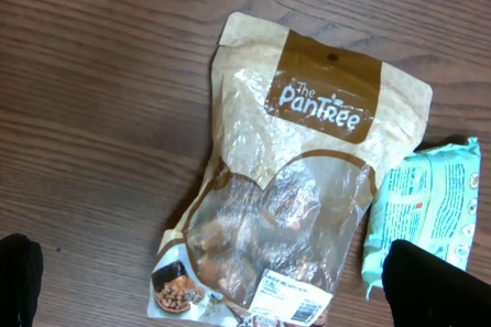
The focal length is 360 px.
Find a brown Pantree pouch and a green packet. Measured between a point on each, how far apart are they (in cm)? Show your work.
Brown Pantree pouch: pixel (320, 111), depth ~ 23.5 cm
Green packet: pixel (425, 202), depth ~ 25.5 cm
Difference in the image plane ~ 10.4 cm
Depth difference = 25.5 - 23.5 = 2.0 cm
Total distance = sqrt(difference in the image plane**2 + depth difference**2) = sqrt(10.4**2 + 2.0**2) = 10.6 cm
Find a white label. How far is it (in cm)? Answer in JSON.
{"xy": [291, 301], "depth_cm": 25.0}
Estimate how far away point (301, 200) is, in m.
0.239
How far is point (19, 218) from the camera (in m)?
0.270
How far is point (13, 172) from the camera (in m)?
0.264
